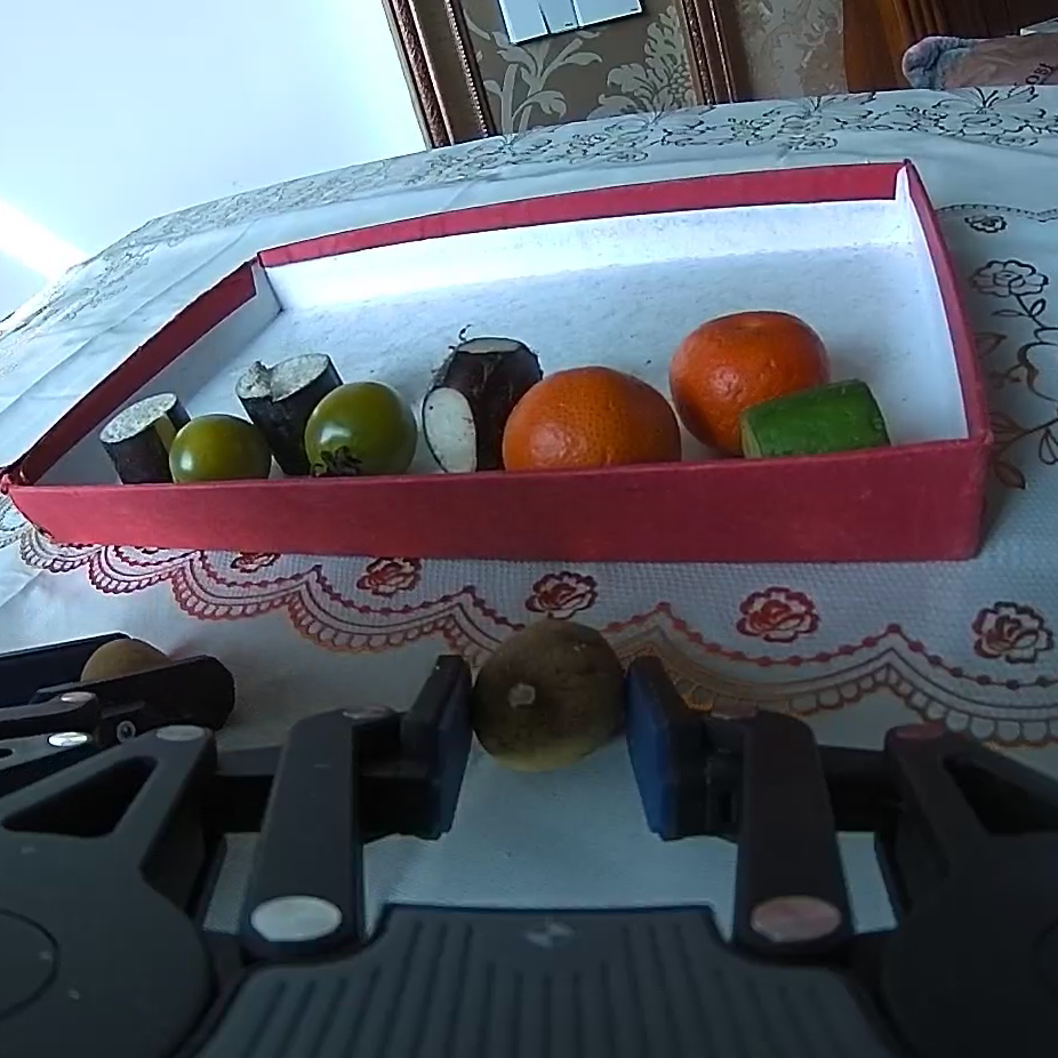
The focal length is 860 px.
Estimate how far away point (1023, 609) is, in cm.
16.1
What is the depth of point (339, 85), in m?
0.923
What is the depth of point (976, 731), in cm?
14.2
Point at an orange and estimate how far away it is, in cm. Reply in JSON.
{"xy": [580, 417], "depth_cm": 19.7}
